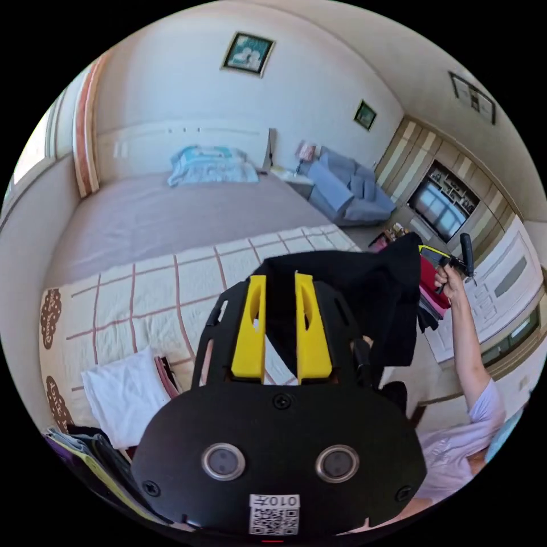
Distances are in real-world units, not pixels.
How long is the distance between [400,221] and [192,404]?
4228 millimetres

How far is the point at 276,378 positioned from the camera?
429mm

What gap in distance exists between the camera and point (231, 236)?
767 mm

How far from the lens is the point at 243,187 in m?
1.18

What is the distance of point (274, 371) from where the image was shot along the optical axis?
0.44 meters

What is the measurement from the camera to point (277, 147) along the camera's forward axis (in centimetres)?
163.9

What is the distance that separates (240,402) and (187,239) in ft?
2.57

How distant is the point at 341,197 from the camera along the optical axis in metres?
1.71

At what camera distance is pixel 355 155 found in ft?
7.33

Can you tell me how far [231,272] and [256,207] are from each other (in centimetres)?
60.2

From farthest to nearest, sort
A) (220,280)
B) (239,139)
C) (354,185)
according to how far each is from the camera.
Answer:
(354,185)
(239,139)
(220,280)

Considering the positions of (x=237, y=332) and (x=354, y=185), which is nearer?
(x=237, y=332)

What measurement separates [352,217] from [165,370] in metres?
2.52

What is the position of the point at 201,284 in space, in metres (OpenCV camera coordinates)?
(-0.271, 0.018, 0.556)

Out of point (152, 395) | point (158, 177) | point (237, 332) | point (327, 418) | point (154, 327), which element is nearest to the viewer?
point (327, 418)

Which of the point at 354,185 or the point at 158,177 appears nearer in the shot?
the point at 158,177

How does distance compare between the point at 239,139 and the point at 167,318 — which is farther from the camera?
the point at 239,139

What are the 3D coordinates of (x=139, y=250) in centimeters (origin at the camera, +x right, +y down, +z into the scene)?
(-60.7, -12.9, 55.7)

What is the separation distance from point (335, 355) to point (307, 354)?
0.01 m

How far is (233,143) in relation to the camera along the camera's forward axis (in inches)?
52.23

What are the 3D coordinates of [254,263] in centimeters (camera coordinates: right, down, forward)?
(-9.1, -6.8, 68.9)

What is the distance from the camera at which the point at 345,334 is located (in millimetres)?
75

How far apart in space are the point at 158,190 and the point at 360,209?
2.48m
